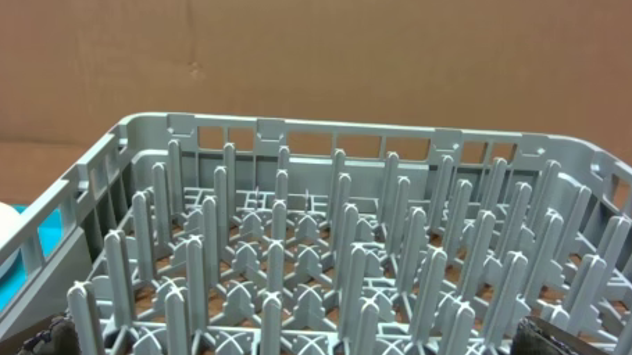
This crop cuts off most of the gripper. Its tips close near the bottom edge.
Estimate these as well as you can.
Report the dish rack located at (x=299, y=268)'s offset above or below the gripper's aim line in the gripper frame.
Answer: You'd move 6.2 inches down.
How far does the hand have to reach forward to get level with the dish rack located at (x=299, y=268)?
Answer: Around 9.4 inches to go.
